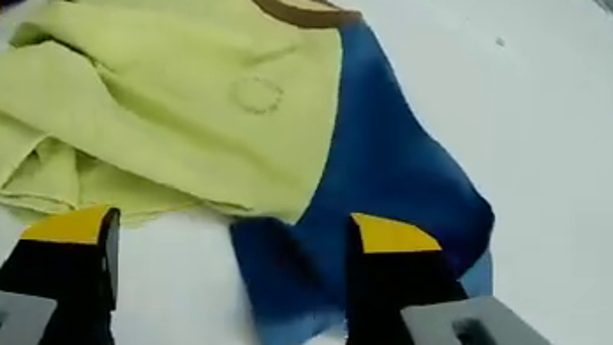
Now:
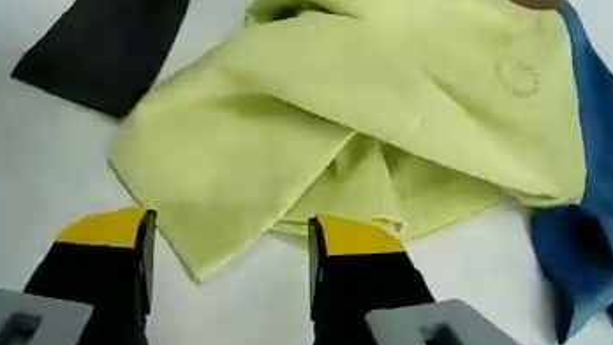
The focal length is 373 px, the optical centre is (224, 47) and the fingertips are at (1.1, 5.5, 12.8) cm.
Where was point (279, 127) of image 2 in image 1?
[2, 128]
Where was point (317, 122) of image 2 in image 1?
[24, 126]
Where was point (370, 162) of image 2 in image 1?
[60, 161]
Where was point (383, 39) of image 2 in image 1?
[98, 65]
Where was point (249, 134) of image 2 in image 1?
out of view
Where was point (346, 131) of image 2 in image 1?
[41, 134]
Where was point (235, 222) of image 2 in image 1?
out of view
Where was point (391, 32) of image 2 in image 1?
[111, 58]
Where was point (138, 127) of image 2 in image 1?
out of view
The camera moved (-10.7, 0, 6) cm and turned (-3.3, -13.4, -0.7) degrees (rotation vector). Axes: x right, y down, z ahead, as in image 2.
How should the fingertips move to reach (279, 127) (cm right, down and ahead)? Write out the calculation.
Match in image 1: (2, 128)
Lens distortion: too large to triangulate
Depth ≈ 15.5 cm
Right of the camera = (x - centre x) * depth / focal length = (279 - 224) * 15.5 / 373 = 2.3 cm
Down from the camera = (y - centre y) * depth / focal length = (127 - 47) * 15.5 / 373 = 3.3 cm
From the fingertips = (right, down, depth) - fingertips = (2.3, 3.3, 15.5) - (1.1, 5.5, 12.8) = (1.2, -2.2, 2.7) cm
If I closed now, would that point be between the fingertips? no
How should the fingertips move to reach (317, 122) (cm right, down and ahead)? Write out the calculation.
Match in image 1: (24, 126)
Lens distortion: too large to triangulate
Depth ≈ 15.0 cm
Right of the camera ≈ 3.9 cm
Down from the camera ≈ 3.1 cm
From the fingertips = (right, down, depth) - fingertips = (3.9, 3.1, 15.0) - (1.1, 5.5, 12.8) = (2.8, -2.4, 2.2) cm
If I closed now, would that point be between the fingertips? no
